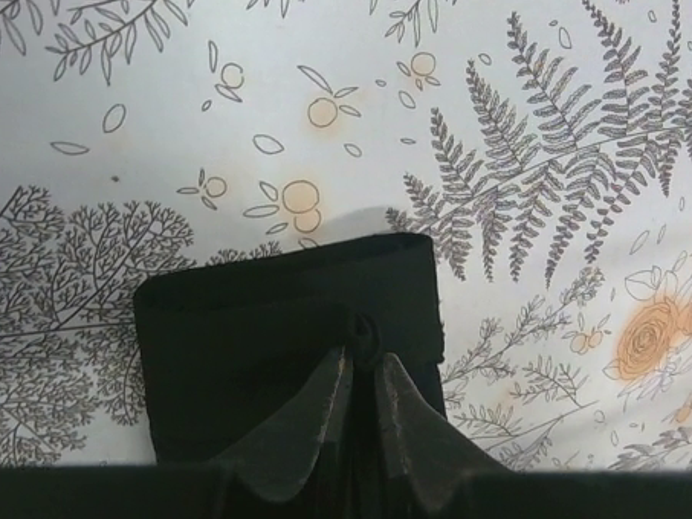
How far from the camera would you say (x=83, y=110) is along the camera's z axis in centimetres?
14.1

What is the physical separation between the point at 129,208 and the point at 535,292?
0.152 metres

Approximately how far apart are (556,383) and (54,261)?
204 mm

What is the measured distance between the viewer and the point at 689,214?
0.256 m

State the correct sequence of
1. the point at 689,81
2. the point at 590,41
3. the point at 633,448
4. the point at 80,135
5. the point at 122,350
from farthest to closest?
the point at 633,448 > the point at 689,81 > the point at 590,41 > the point at 122,350 > the point at 80,135

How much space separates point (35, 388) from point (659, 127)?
23.0 cm

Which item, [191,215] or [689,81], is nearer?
[191,215]

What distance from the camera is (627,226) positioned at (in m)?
0.241

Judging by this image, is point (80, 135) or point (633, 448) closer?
point (80, 135)

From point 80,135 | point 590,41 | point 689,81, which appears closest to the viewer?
point 80,135

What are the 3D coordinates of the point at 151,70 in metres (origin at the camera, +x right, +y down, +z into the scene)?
(-0.045, -0.044, 0.144)

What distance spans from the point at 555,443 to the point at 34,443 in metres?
0.217

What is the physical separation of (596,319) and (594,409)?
0.053 m

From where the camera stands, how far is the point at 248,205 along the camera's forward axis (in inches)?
6.55

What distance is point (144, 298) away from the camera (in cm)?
15.8

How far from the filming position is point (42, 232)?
146 millimetres

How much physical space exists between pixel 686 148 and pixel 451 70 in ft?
0.406

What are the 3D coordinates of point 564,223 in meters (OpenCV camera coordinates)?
(0.082, -0.013, 0.224)

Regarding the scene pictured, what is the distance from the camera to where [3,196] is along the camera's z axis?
5.50 inches

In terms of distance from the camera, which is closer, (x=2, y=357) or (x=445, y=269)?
(x=2, y=357)

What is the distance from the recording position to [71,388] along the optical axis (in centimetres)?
16.2

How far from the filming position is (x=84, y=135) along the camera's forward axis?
14.3cm

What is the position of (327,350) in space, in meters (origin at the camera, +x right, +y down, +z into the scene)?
(-0.005, 0.025, 0.167)
